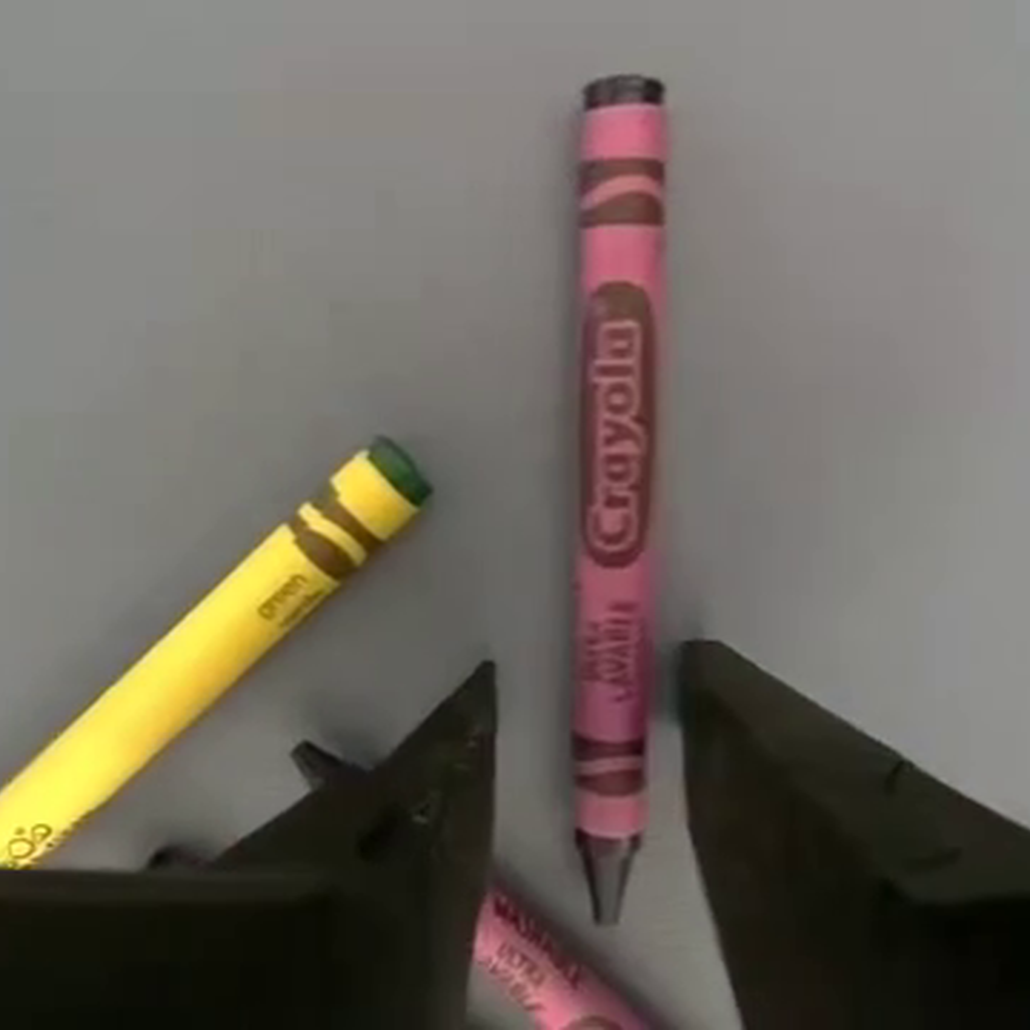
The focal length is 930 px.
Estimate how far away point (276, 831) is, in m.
0.064
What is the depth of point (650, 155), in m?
0.093
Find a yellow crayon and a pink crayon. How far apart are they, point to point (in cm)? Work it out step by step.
Yellow crayon: at (195, 659), depth ≈ 9.7 cm
Pink crayon: at (616, 430), depth ≈ 9.7 cm
Gap in the image plane ≈ 5.0 cm
Depth gap = 9.7 - 9.7 = 0.0 cm
Distance = √(gap in the image plane² + depth gap²) = √(5.0² + 0.0²) = 5.0 cm
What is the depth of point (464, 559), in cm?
10.5
